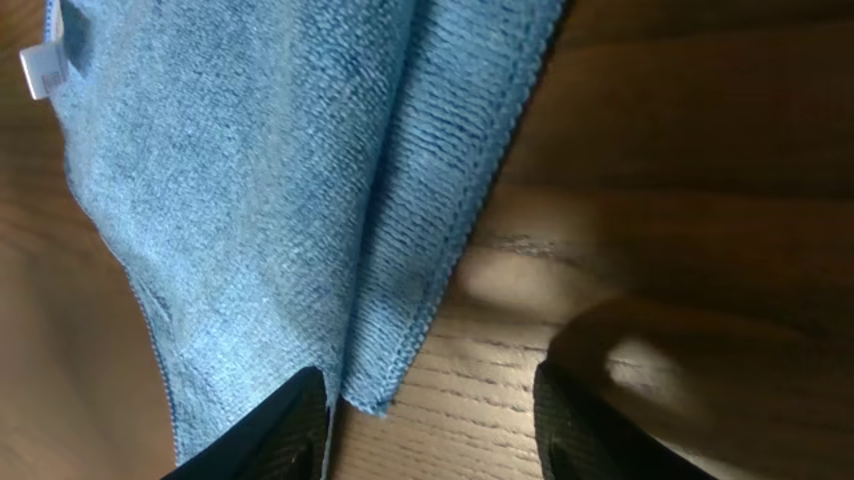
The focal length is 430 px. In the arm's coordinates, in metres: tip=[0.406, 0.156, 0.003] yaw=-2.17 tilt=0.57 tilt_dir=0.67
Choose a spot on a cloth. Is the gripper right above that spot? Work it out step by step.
Cloth: at (288, 126)
Where the gripper would land: (454, 365)
Gap right in the image ≈ -0.030 m
Gap up in the image ≈ 0.057 m
Image right, in the arm's axes = (cos(yaw), sin(yaw)) = (cos(-2.17), sin(-2.17)) = (-0.564, -0.826)
Image up, in the arm's axes = (-sin(yaw), cos(yaw)) = (0.826, -0.564)
Move = gap right · image right + gap up · image up = -0.030 · (-0.564, -0.826) + 0.057 · (0.826, -0.564) = (0.064, -0.007) m
Goal = tip + move = (0.406, 0.156) + (0.064, -0.007) = (0.470, 0.149) m
Length of the move = √(0.064² + (-0.007)²) = 0.064 m
Lined up (within 0.02 m)? 0.064 ≥ 0.02, so no
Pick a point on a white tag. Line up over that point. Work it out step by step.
White tag: at (43, 58)
Where the gripper would land: (454, 365)
Gap right in the image ≈ -0.168 m
Gap up in the image ≈ 0.081 m
Image right, in the arm's axes = (cos(yaw), sin(yaw)) = (cos(-2.17), sin(-2.17)) = (-0.564, -0.826)
Image up, in the arm's axes = (-sin(yaw), cos(yaw)) = (0.826, -0.564)
Move = gap right · image right + gap up · image up = -0.168 · (-0.564, -0.826) + 0.081 · (0.826, -0.564) = (0.162, 0.093) m
Goal = tip + move = (0.406, 0.156) + (0.162, 0.093) = (0.568, 0.249) m
Length of the move = √(0.162² + 0.093²) = 0.187 m
Already lined up (within 0.02 m)? 0.187 ≥ 0.02, so no
